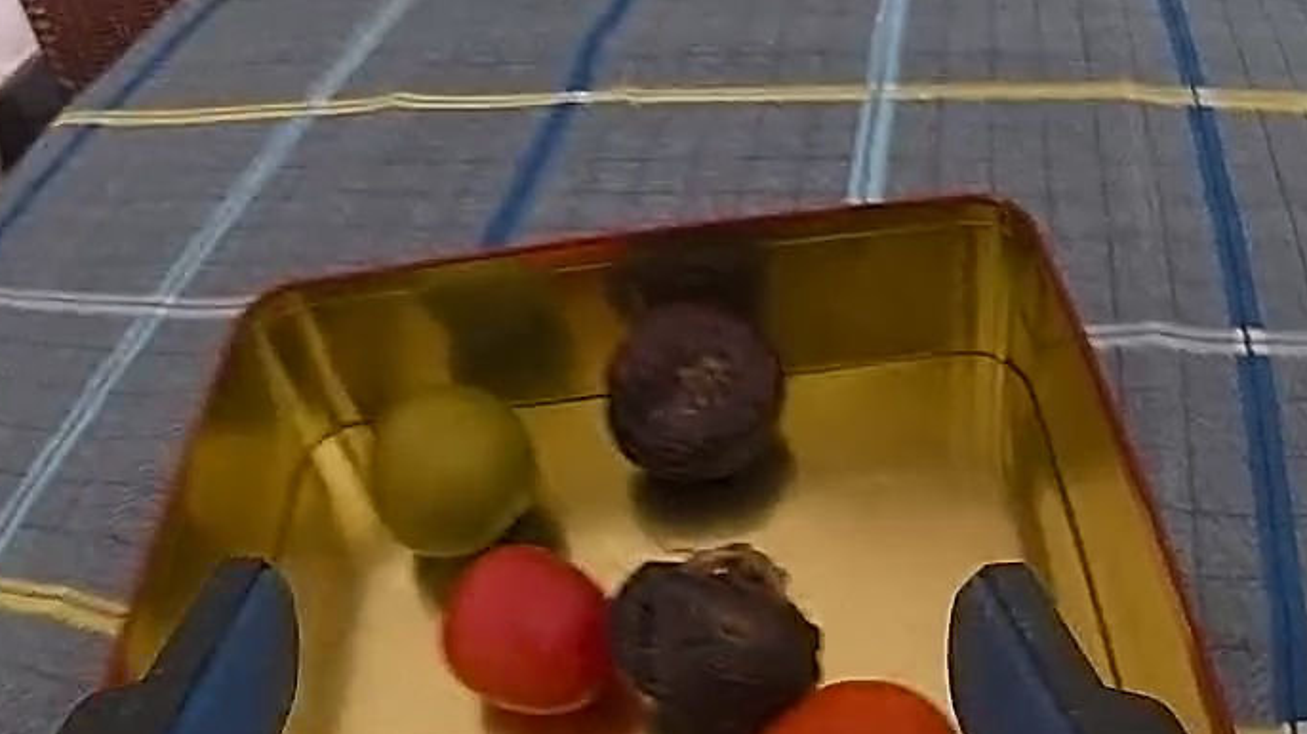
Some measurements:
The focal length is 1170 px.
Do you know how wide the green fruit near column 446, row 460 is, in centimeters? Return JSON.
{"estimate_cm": 3.5}
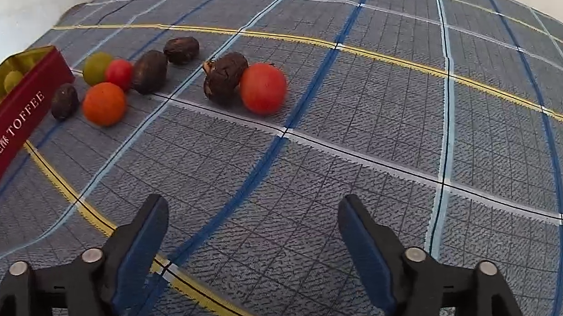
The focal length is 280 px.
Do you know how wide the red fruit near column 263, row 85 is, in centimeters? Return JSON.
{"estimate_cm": 3.1}
